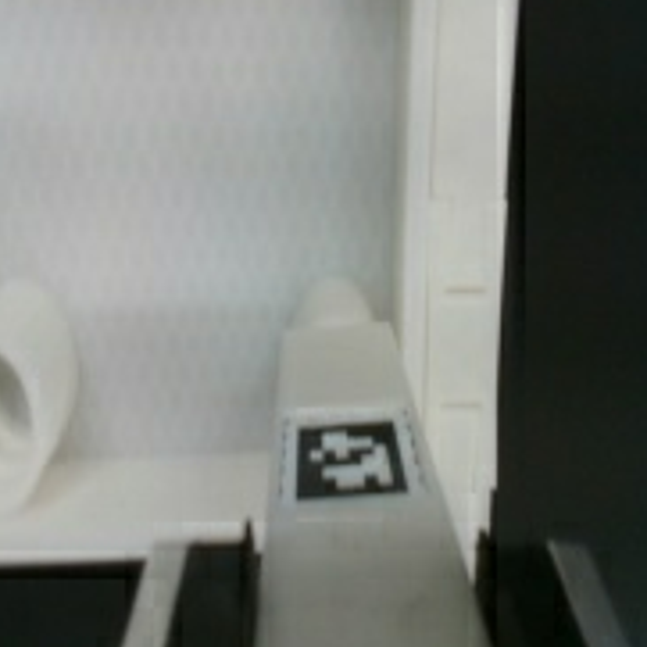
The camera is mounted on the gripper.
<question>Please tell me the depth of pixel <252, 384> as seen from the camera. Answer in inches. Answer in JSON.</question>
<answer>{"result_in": 7.6}</answer>
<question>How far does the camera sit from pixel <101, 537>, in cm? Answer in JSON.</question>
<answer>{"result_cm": 17.5}</answer>
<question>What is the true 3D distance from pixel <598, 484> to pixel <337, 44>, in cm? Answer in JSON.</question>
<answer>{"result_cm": 12.7}</answer>
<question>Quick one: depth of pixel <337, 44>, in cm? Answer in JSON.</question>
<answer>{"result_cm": 17.4}</answer>
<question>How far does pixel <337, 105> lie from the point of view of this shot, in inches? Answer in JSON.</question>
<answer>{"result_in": 7.0}</answer>
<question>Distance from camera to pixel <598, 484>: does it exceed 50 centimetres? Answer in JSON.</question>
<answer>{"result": false}</answer>
